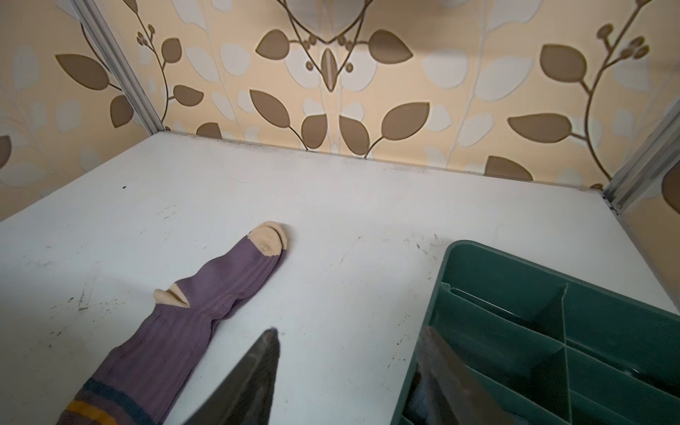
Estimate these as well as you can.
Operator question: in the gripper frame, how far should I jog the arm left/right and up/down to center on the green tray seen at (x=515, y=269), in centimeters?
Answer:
18.9cm to the right, 9.1cm down
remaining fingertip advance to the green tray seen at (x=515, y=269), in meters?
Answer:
approximately 0.144m
